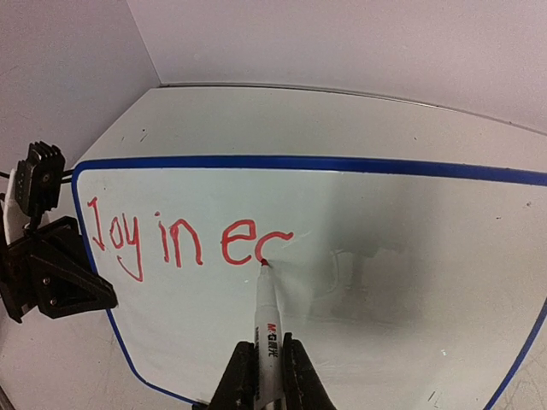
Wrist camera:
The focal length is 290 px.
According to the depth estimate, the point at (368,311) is 13.5 cm from the camera.
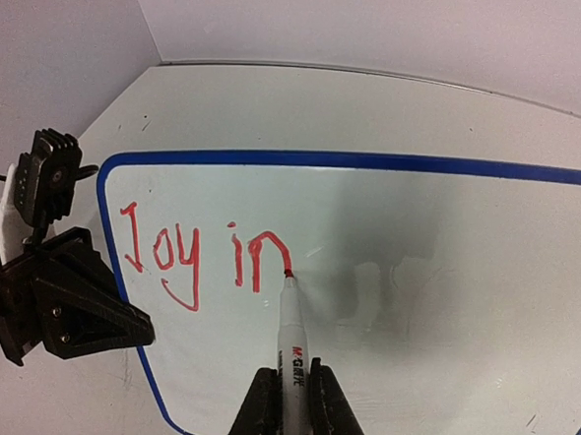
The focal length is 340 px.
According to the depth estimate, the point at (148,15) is 61.2 cm from the camera.
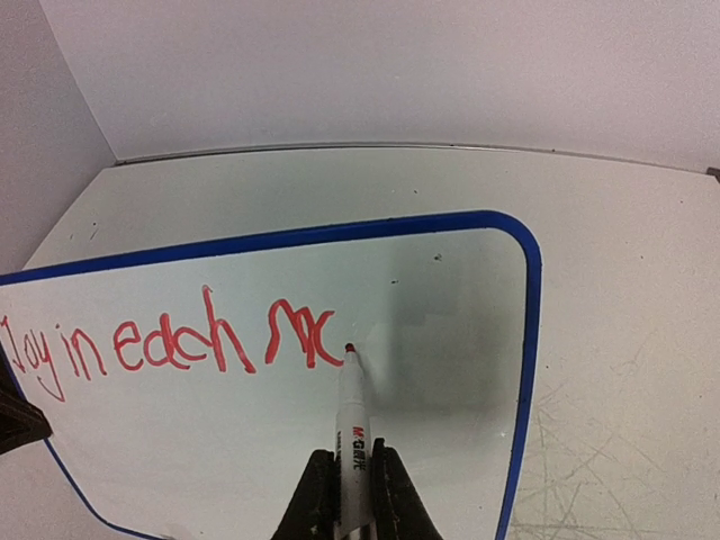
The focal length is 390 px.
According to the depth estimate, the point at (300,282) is 13.8 cm from the camera.
